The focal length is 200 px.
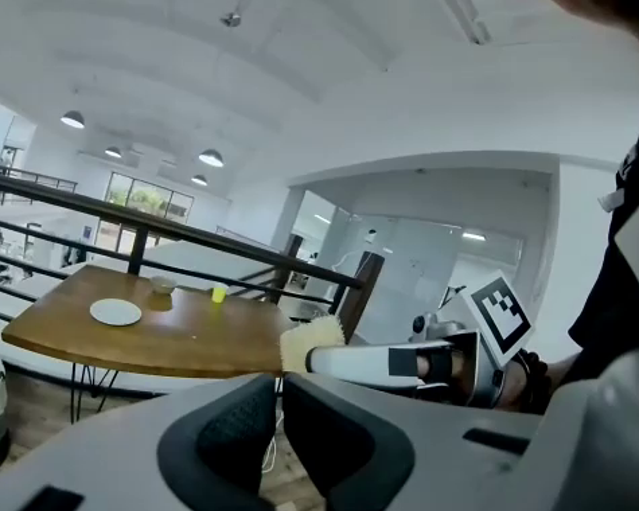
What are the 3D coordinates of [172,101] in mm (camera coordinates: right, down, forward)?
(-2692, -3171, 2893)

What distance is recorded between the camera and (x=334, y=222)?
4.735 m

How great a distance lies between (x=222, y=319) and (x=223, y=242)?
1.451 feet

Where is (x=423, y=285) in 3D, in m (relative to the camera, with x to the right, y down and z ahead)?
(1.750, 0.478, 3.339)

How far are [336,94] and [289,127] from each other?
1276 millimetres

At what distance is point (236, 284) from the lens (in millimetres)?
1103

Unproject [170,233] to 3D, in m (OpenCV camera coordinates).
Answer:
(-0.700, -0.121, 0.810)

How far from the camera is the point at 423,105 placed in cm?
174.3

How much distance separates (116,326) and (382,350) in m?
0.632

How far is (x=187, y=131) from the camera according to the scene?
3708 mm

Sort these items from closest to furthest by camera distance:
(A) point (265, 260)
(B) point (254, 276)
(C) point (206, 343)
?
(C) point (206, 343) → (A) point (265, 260) → (B) point (254, 276)

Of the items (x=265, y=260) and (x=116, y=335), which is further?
(x=265, y=260)

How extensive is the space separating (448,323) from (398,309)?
3691 millimetres

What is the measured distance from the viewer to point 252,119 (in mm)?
3618

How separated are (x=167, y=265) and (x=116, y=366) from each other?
69.8 cm

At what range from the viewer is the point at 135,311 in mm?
454

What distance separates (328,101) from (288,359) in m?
3.884

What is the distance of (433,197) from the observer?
3.169 m

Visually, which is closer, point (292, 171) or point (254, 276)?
point (254, 276)

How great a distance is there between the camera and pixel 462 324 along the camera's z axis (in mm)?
146

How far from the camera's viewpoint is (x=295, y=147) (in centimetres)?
353.1

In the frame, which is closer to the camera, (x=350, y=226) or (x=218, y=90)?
(x=218, y=90)

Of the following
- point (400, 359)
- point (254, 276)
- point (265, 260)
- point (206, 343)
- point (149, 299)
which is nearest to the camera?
point (400, 359)
